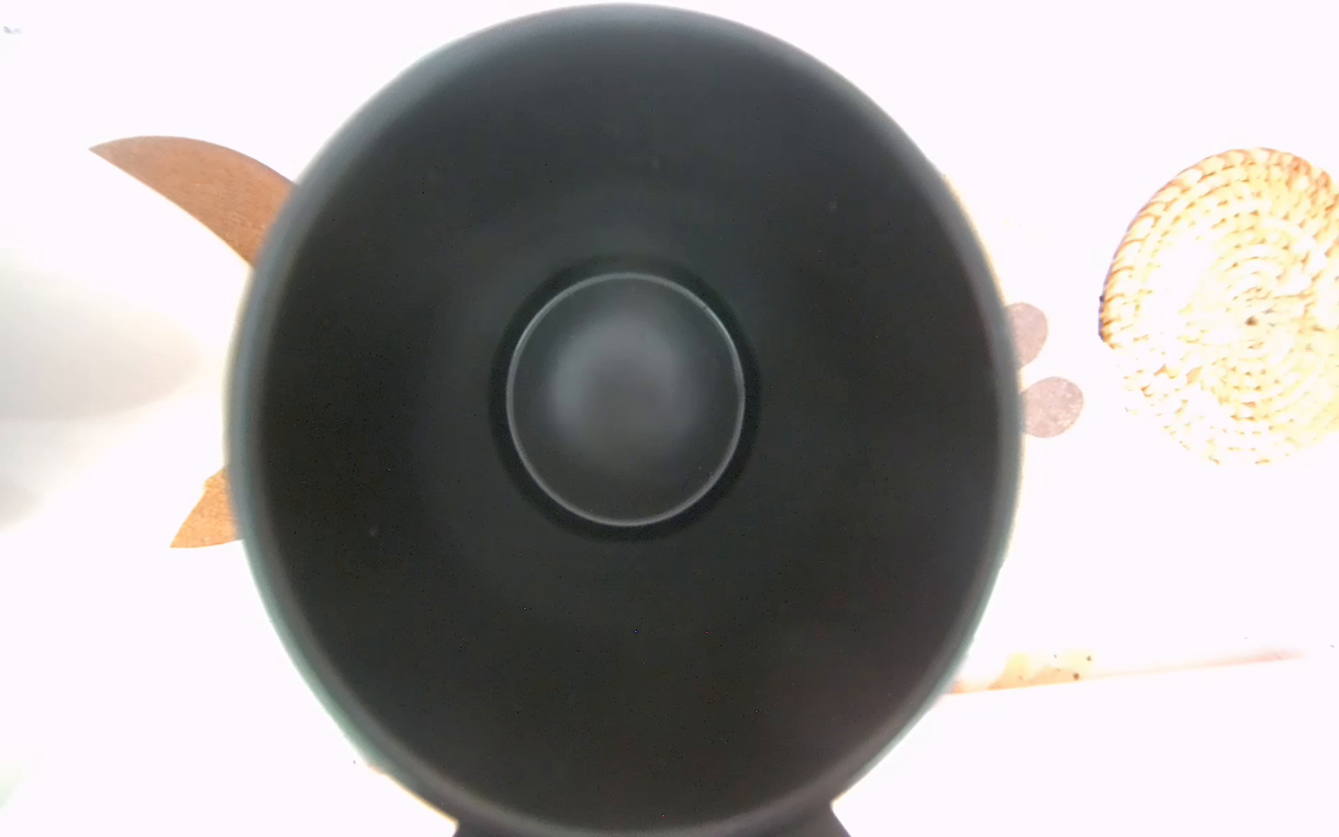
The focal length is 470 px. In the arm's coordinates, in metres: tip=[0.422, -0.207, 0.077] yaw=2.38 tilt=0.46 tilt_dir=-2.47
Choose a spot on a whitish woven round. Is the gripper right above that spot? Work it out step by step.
Whitish woven round: at (1206, 385)
Where the gripper would land: (635, 564)
Offset right in the image ≈ 0.202 m
Offset up in the image ≈ 0.055 m
Image right, in the arm's axes = (cos(yaw), sin(yaw)) = (cos(2.38), sin(2.38)) = (-0.724, 0.690)
Image up, in the arm's axes = (-sin(yaw), cos(yaw)) = (-0.690, -0.724)
Move = offset right * image right + offset up * image up = 0.202 * (-0.724, 0.690) + 0.055 * (-0.690, -0.724) = (-0.184, 0.100) m
Goal = tip + move = (0.422, -0.207) + (-0.184, 0.100) = (0.238, -0.107) m
Distance to move = sqrt((-0.184)^2 + 0.100^2) = 0.209 m
Lined up (within 0.02 m)? 0.209 >= 0.02, so no
